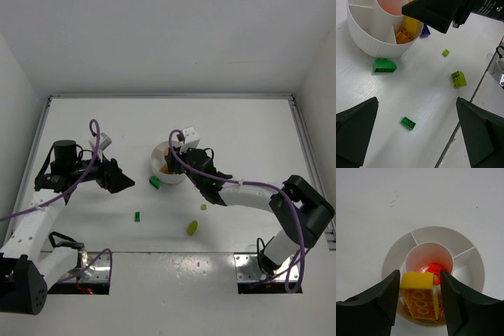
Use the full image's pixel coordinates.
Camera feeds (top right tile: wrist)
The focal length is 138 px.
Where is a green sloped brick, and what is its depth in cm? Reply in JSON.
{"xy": [384, 65], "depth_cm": 30.3}
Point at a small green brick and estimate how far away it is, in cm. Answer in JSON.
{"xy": [408, 123], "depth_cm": 31.9}
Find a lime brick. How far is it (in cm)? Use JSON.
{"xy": [459, 79], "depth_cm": 39.8}
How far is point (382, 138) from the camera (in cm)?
29.3
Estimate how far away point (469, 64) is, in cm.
47.3
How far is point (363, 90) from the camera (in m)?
0.298
